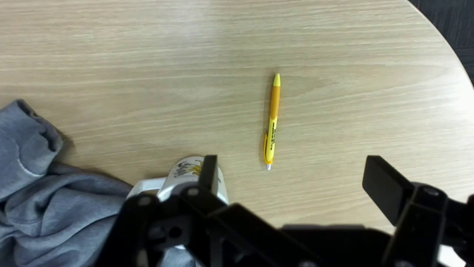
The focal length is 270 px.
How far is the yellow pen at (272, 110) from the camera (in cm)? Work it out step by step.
True size ≈ 13.2 cm
Opposite edges: (267, 166), (276, 73)
Size in the image = √((276 - 267)² + (166 - 73)²) = 93 px
Depth = focal length · true size / size in the image = 270 · 13.2 / 93 = 38.3 cm
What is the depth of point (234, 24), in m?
0.322
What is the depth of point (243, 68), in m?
0.342
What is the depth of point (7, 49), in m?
0.317
